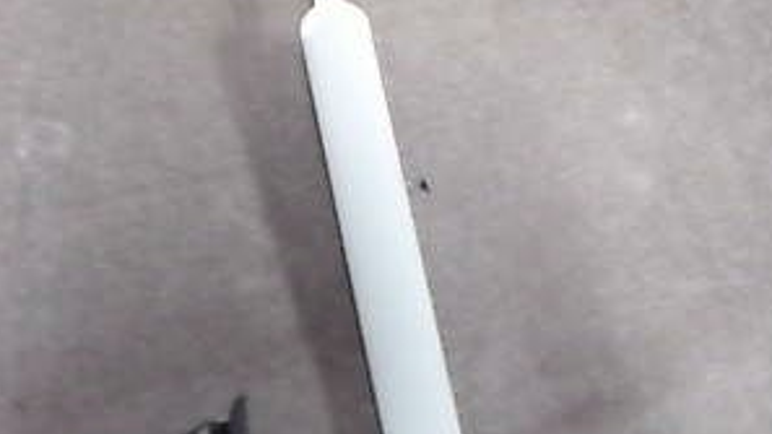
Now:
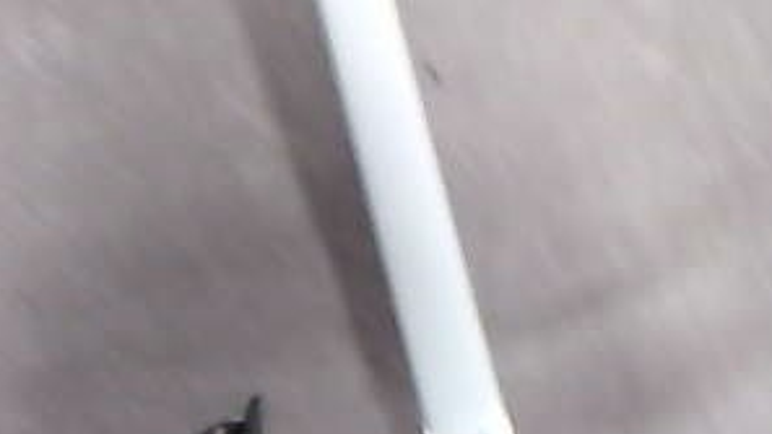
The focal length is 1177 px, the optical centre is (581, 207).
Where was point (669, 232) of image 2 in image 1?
[651, 352]
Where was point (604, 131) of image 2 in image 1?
[590, 249]
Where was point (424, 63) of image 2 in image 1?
[418, 176]
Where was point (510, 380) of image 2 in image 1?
out of view
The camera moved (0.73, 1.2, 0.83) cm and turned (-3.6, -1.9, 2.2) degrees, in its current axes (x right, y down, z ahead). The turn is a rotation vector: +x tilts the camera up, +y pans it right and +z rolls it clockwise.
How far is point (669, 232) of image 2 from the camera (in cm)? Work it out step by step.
Match in image 1: (651, 352)
Lens distortion: small
Corrected for the turn = (651, 352) rotated by (3.6, 1.9, -2.2) degrees = (694, 274)
Disparity in y = 274 − 232 = 42 px
Pixels from centre = 274 − 207 = 67 px
Depth = (focal length × move down − pixels from centre × move ahead) ÷ disparity = (1177 × 1.2 − 67 × 0.83) ÷ 42 = (1412.4 − 55.61) ÷ 42 = 1356.79 ÷ 42 = 32.3 cm
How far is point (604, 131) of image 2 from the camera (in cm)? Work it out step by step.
Match in image 1: (590, 249)
Lens distortion: small
Corrected for the turn = (590, 249) rotated by (3.6, 1.9, -2.2) degrees = (629, 174)
Disparity in y = 174 − 131 = 43 px
Pixels from centre = 174 − 207 = -33 px
Depth = (focal length × move down − pixels from centre × move ahead) ÷ disparity = (1177 × 1.2 − (-33) × 0.83) ÷ 43 = (1412.4 − (-27.39)) ÷ 43 = 1439.79 ÷ 43 = 33.5 cm
